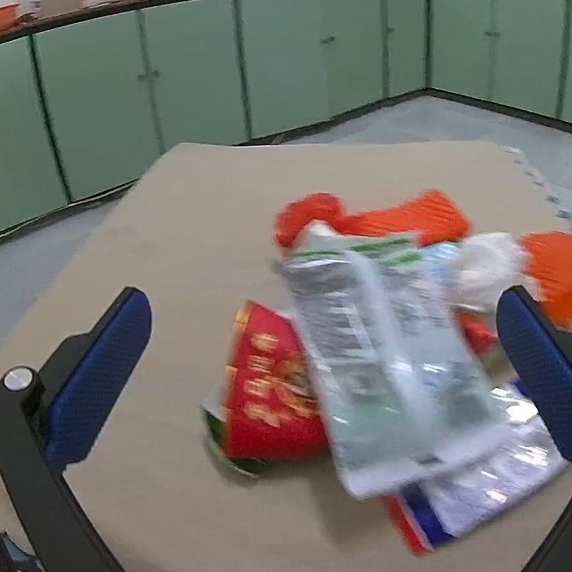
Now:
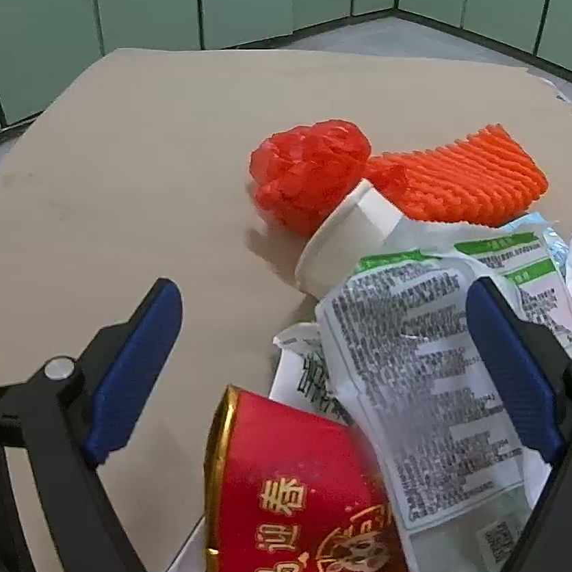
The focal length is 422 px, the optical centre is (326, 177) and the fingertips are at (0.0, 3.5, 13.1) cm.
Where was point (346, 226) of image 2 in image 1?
[303, 244]
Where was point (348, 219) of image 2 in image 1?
[305, 240]
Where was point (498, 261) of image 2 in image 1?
[378, 255]
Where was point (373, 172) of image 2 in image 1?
[341, 221]
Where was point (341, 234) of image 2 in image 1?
[300, 248]
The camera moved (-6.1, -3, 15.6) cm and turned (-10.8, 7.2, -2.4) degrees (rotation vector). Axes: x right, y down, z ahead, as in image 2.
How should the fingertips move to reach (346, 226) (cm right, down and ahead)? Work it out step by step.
In image 1: (303, 244)
Lens distortion: small
With the camera's turn undone = (303, 244) rotated by (10.8, -7.2, 2.4) degrees = (248, 162)
Parallax in x = 248 − 346 = -98 px
Pixels from centre = 248 − 326 = -78 px
Depth = (focal length × move right − pixels from centre × move ahead) / parallax = (422 × (-6.1) − (-78) × 15.6) / (-98) = (-2574.2 − (-1216.8)) / (-98) = -1357.4 / (-98) = 13.9 cm
Right of the camera = (x − centre x) × depth / focal length = (346 − 326) × 13.9 / 422 = 0.7 cm
Down from the camera = (y − centre y) × depth / focal length = (226 − 177) × 13.9 / 422 = 1.6 cm
Offset = (right, down, depth) − fingertips = (0.7, 1.6, 13.9) − (0.0, 3.5, 13.1) = (0.7, -1.9, 0.8) cm
Is that point where the fingertips would close? maybe
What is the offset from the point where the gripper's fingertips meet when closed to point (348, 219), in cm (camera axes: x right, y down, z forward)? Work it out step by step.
In image 1: (305, 240)
Lens distortion: small
With the camera's turn undone = (305, 240) rotated by (10.8, -7.2, 2.4) degrees = (251, 158)
Parallax in x = 251 − 348 = -97 px
Pixels from centre = 251 − 326 = -75 px
Depth = (focal length × move right − pixels from centre × move ahead) / parallax = (422 × (-6.1) − (-75) × 15.6) / (-97) = (-2574.2 − (-1170)) / (-97) = -1404.2 / (-97) = 14.5 cm
Right of the camera = (x − centre x) × depth / focal length = (348 − 326) × 14.5 / 422 = 0.8 cm
Down from the camera = (y − centre y) × depth / focal length = (219 − 177) × 14.5 / 422 = 1.4 cm
Offset = (right, down, depth) − fingertips = (0.8, 1.4, 14.5) − (0.0, 3.5, 13.1) = (0.8, -2.1, 1.4) cm
Is that point where the fingertips would close? no
